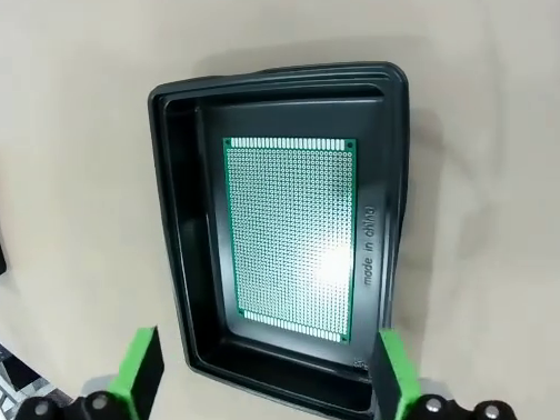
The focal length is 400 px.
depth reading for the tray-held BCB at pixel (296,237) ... 0.23m
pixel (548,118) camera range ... 0.15m
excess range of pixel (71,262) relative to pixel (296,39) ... 0.16m
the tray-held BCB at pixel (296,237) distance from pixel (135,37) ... 0.17m
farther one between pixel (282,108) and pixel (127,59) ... Pixel (127,59)
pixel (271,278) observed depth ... 0.24m
